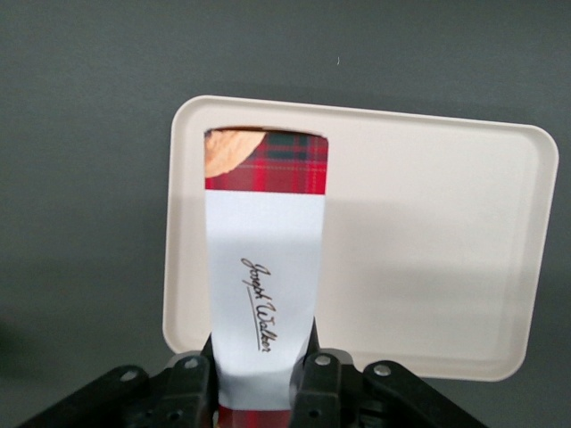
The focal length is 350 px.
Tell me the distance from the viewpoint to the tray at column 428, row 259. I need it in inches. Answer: From the lens, the tray at column 428, row 259 is about 14.5 in away.
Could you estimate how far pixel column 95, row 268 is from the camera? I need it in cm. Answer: Pixel column 95, row 268 has a depth from the camera of 36.7 cm.
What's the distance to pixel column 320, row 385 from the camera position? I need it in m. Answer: Pixel column 320, row 385 is at a depth of 0.099 m.
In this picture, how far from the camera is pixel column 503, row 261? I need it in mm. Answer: The distance from the camera to pixel column 503, row 261 is 371 mm.
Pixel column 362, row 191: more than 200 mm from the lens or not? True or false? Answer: true
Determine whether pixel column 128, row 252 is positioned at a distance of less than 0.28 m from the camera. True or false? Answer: false
